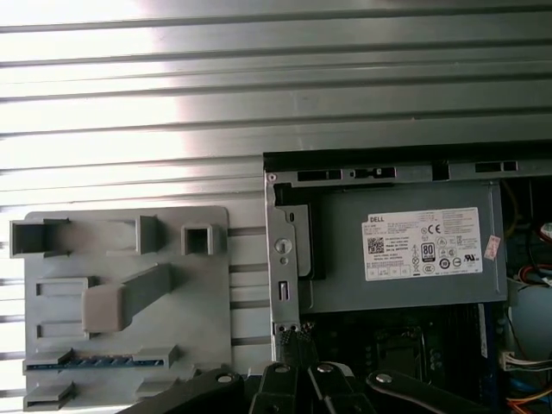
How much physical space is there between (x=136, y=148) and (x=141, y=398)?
0.860ft

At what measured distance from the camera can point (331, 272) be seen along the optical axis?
218mm

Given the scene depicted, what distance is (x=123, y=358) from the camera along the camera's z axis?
0.354 metres

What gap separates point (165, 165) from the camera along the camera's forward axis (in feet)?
1.233

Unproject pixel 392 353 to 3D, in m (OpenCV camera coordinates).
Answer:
(0.122, 0.147, 0.353)

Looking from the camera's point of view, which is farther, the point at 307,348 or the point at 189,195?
the point at 189,195

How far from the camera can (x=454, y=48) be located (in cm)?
38.5

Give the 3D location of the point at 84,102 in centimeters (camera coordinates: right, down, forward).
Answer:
(-21.2, -12.2, 37.7)

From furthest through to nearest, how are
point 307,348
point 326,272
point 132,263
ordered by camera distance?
1. point 132,263
2. point 326,272
3. point 307,348

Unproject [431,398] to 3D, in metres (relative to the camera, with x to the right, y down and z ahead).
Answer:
(0.041, 0.049, 0.088)

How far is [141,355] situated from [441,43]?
1.540ft

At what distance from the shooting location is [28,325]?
359 millimetres

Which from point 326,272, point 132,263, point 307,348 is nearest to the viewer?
point 307,348

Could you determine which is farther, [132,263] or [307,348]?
[132,263]

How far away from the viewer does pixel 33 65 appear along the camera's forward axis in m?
0.377

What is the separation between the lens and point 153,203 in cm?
37.4

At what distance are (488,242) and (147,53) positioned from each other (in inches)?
14.87

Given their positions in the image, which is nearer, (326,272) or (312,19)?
(326,272)

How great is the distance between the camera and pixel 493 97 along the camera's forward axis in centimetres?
38.3

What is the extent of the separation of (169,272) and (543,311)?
41.2cm

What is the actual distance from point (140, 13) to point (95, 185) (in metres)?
0.200

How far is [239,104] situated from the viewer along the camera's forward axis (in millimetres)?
379

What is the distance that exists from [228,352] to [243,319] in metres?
0.038
